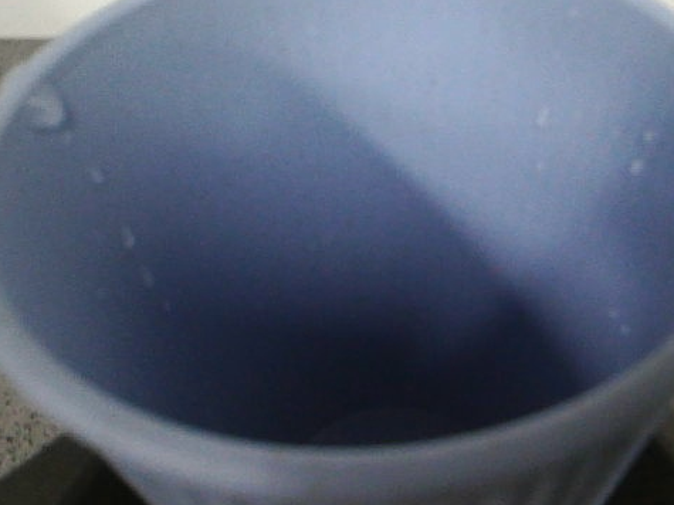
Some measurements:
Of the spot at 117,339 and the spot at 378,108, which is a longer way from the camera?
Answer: spot at 378,108
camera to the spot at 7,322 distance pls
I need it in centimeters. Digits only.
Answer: 6.3
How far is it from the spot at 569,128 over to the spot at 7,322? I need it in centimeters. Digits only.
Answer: 8.5
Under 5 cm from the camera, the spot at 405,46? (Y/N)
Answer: N
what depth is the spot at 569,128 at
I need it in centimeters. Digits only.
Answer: 10.9
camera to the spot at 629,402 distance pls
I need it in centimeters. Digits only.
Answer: 5.4
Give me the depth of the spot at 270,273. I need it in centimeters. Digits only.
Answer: 13.1
